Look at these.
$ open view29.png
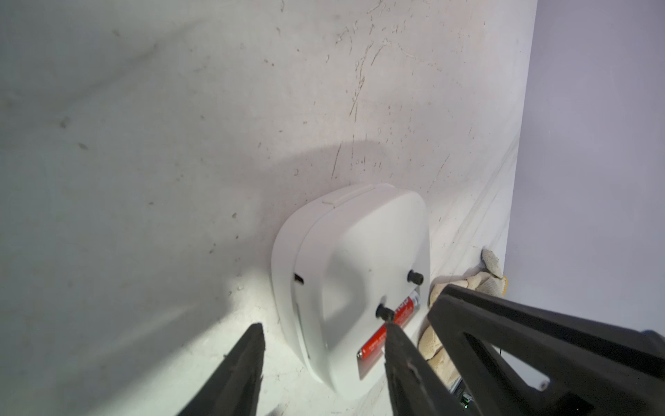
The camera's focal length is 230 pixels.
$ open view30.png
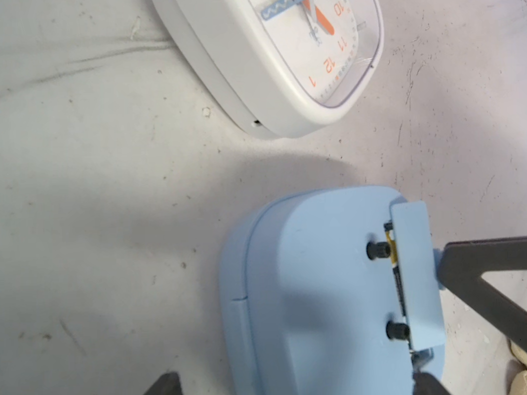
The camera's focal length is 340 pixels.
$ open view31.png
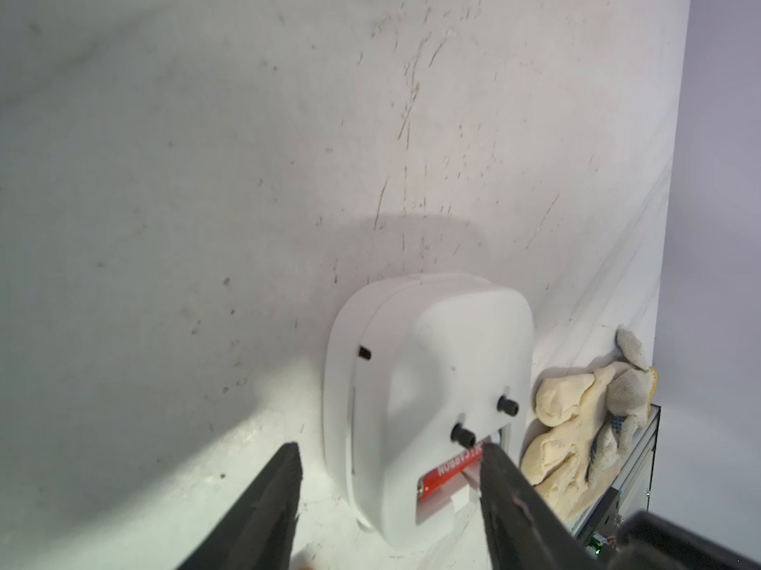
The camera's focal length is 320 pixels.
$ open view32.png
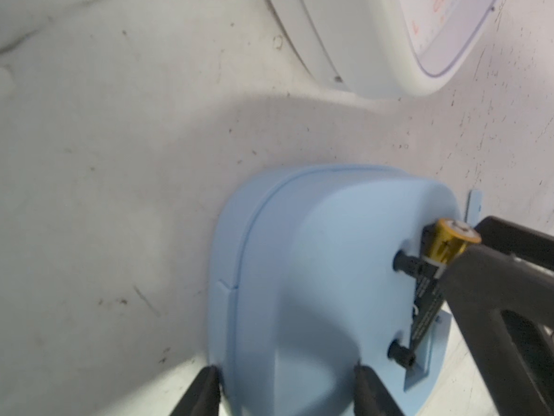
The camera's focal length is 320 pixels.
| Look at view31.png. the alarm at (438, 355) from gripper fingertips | 33 millimeters. |
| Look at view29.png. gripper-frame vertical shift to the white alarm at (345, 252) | Up: 30 millimeters. |
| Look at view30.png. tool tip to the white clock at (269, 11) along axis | 78 millimeters. |
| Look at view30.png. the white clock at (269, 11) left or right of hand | Left. |
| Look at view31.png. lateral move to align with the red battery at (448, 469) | Right: 20 millimeters. |
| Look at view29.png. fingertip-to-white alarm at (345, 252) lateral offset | Right: 7 millimeters. |
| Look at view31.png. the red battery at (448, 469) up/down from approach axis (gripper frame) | Down: 27 millimeters. |
